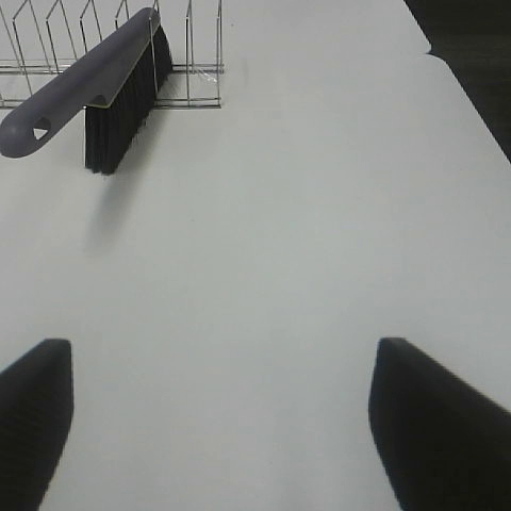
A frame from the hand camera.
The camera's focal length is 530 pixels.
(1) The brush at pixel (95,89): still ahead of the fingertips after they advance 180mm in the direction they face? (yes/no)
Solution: yes
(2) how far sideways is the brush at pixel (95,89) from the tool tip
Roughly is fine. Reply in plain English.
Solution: The side-to-side move that centers the gripper on the brush at pixel (95,89) is 102mm left.
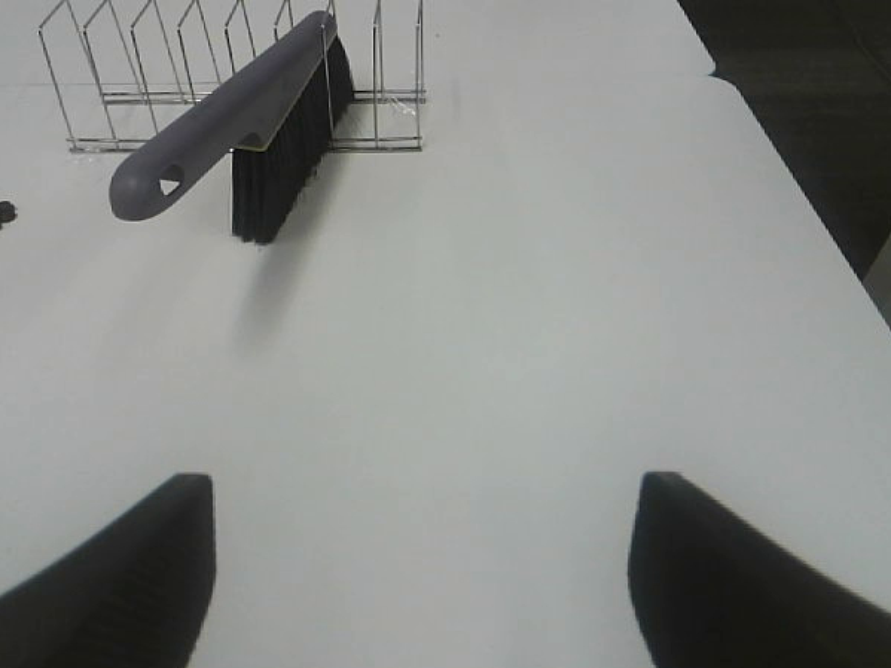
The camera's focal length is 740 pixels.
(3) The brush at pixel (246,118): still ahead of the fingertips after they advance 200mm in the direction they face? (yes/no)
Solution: yes
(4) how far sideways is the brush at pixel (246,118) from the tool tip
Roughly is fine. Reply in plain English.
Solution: The side-to-side move that centers the gripper on the brush at pixel (246,118) is 102mm left.
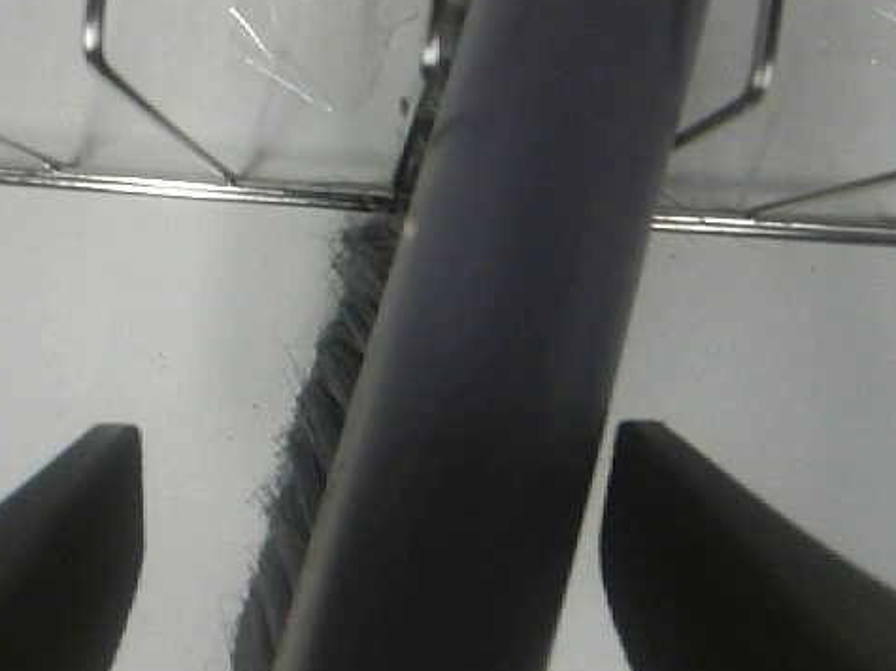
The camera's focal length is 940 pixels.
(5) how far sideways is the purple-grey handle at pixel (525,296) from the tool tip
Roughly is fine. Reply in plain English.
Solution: The side-to-side move that centers the gripper on the purple-grey handle at pixel (525,296) is 17mm right.
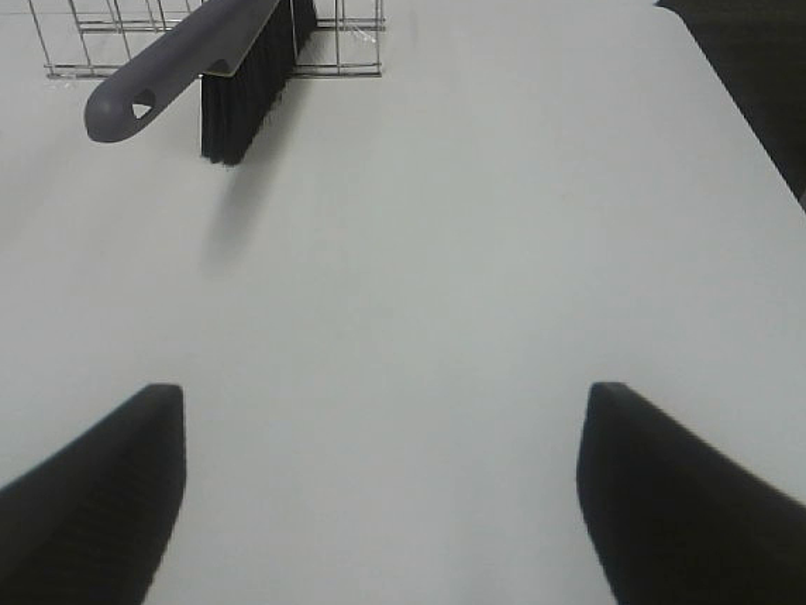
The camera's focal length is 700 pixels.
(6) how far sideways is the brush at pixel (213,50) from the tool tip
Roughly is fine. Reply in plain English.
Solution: The side-to-side move that centers the gripper on the brush at pixel (213,50) is 103mm left.
